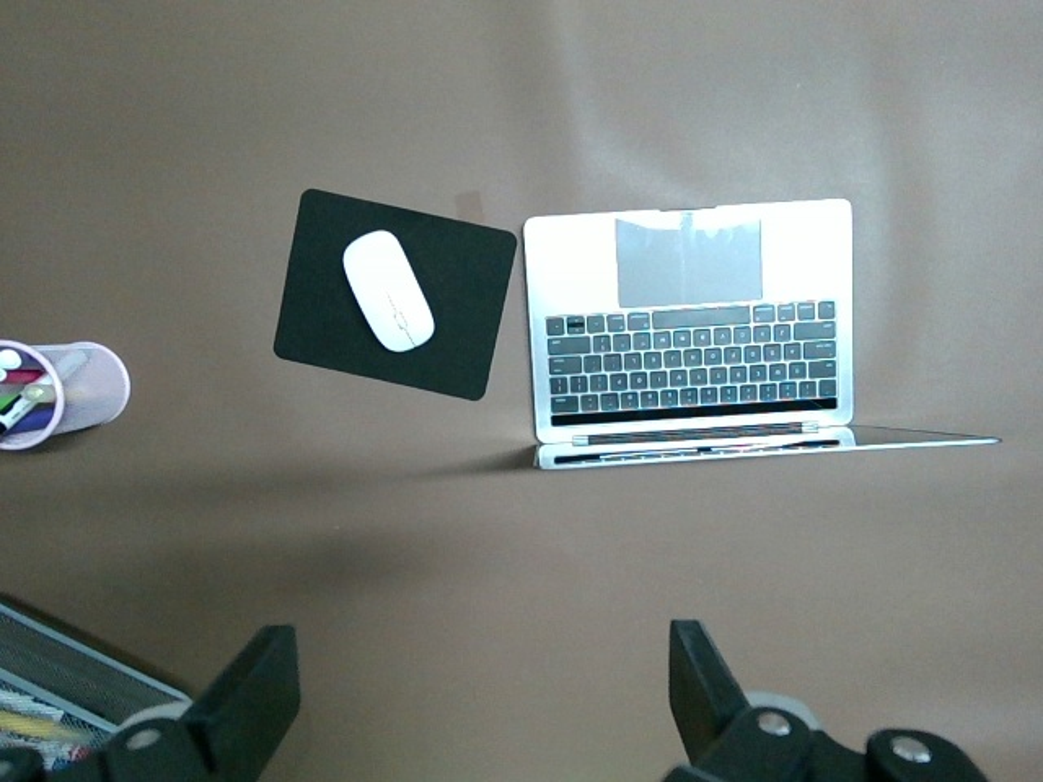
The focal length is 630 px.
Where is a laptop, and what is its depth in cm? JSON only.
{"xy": [690, 329], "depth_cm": 59.0}
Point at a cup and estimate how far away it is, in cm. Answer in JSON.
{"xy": [70, 386], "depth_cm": 53.6}
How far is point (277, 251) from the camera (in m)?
0.592
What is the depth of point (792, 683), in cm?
63.2
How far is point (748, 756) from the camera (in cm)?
9.5
